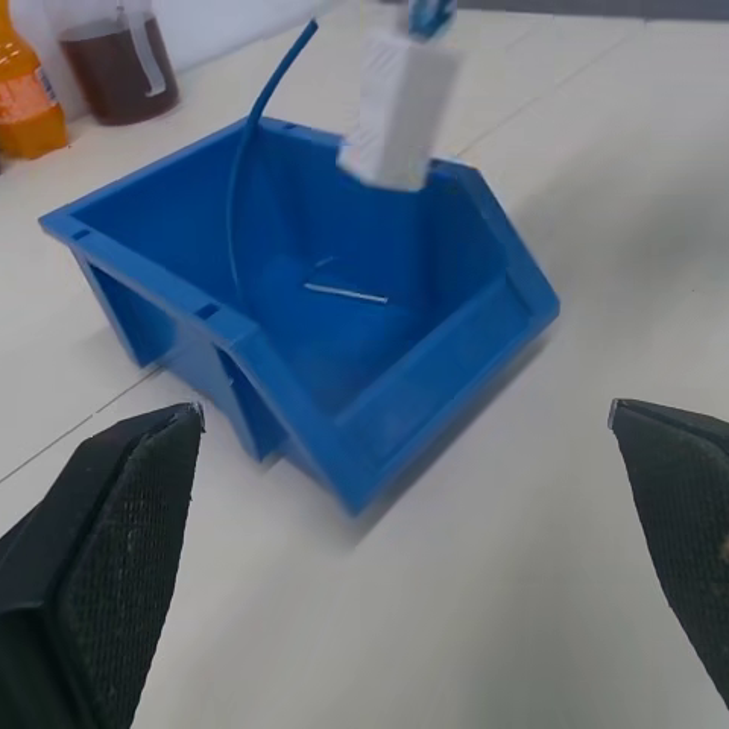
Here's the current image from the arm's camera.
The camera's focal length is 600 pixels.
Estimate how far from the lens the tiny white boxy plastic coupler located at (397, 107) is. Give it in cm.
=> 17
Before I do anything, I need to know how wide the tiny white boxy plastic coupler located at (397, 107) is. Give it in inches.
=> 1
